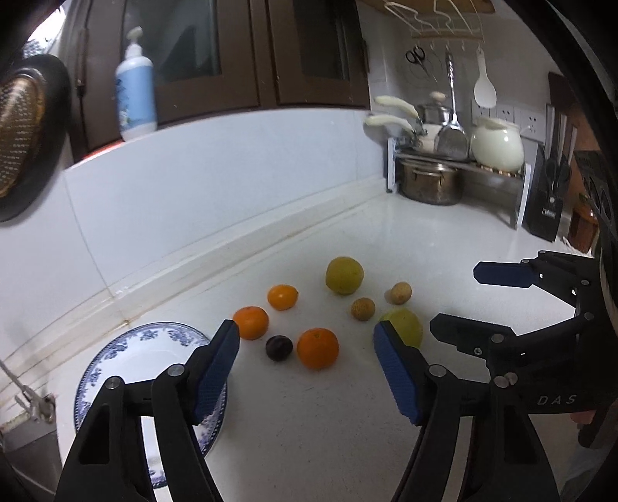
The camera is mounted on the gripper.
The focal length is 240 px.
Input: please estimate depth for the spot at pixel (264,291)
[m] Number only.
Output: 0.331
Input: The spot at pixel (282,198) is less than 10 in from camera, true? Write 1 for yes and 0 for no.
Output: 0
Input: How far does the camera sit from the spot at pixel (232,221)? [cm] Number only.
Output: 38.1
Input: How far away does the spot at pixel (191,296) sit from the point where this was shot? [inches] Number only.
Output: 13.0
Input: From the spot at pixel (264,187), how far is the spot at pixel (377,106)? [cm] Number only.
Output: 46.3
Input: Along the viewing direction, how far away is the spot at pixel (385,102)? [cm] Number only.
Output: 43.2
